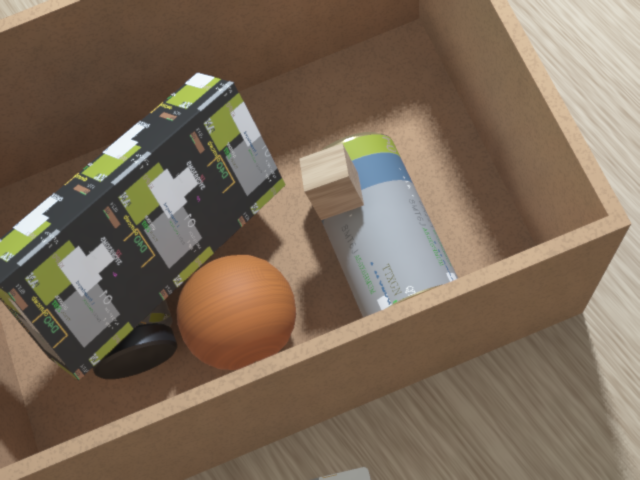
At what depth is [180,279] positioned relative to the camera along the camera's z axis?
625 mm

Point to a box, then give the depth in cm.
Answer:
(136, 223), 59.1 cm

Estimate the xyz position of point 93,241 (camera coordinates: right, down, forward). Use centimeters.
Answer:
(-13.1, 0.1, 57.5)

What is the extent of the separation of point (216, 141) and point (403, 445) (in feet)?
0.753

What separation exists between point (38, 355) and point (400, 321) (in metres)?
0.304

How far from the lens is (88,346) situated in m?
0.592

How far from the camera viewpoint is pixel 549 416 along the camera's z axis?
639mm

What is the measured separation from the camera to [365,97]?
72.7 centimetres

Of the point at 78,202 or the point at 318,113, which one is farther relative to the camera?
the point at 318,113

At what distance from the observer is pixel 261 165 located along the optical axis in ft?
2.113

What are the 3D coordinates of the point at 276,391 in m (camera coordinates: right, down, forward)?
(-0.023, 0.081, 0.531)

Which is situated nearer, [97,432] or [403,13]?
[97,432]

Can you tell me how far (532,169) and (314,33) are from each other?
0.648ft

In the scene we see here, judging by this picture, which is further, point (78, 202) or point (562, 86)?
point (562, 86)

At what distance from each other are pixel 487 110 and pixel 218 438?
27.5 centimetres

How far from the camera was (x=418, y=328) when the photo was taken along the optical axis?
20.72 inches

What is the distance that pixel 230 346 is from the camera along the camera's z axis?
60.8 cm

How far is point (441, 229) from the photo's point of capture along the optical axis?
0.686 meters
